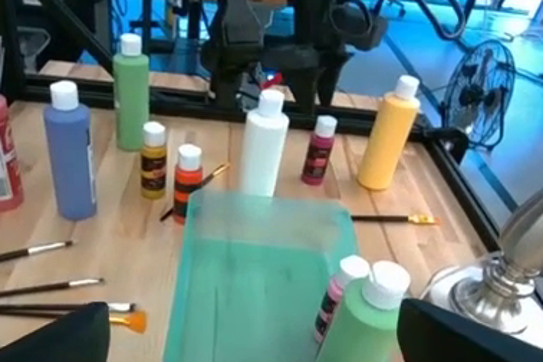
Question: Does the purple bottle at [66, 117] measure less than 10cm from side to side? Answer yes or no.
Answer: Yes.

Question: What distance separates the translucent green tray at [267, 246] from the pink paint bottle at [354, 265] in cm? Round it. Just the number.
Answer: 18

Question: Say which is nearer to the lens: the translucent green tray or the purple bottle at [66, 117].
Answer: purple bottle

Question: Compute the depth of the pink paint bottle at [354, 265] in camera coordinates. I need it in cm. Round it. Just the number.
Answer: 42

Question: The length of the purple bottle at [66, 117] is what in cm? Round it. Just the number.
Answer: 16

